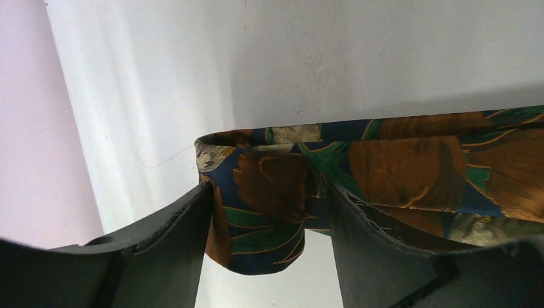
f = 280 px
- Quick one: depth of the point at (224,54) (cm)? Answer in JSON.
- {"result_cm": 20.4}
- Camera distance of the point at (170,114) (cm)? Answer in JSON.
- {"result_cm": 27.1}
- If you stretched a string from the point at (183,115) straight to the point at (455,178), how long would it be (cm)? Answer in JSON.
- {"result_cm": 21.9}
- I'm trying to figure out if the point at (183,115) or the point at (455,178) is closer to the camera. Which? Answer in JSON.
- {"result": "point at (455,178)"}
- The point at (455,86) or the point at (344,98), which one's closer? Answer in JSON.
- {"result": "point at (455,86)"}
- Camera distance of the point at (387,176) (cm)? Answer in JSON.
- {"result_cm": 12.9}
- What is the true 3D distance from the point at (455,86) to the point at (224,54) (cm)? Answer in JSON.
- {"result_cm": 15.1}
